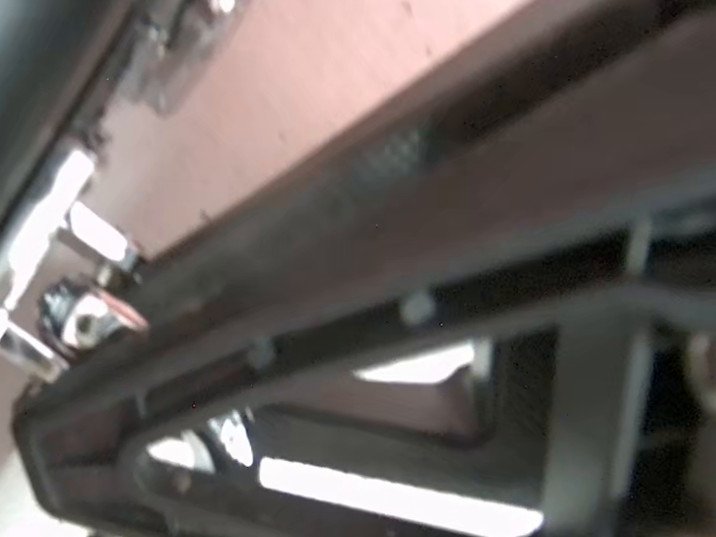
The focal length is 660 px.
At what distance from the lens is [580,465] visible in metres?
0.074

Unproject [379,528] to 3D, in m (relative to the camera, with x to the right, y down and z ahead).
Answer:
(0.003, 0.029, 0.079)

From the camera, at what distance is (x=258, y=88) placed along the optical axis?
133mm

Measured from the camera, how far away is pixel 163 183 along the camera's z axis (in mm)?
121

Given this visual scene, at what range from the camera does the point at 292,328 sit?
6.7cm

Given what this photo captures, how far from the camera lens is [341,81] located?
5.63 inches

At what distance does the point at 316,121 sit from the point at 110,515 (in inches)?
3.42

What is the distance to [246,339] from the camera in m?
0.068

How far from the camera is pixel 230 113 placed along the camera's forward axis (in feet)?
0.424

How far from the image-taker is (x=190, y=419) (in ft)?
0.239

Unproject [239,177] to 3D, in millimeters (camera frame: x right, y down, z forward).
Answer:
(-23, -16, 130)

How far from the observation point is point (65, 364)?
0.262ft

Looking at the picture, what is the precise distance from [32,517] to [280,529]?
2.29 inches

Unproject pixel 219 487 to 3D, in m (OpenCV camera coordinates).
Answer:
(-0.017, 0.025, 0.078)
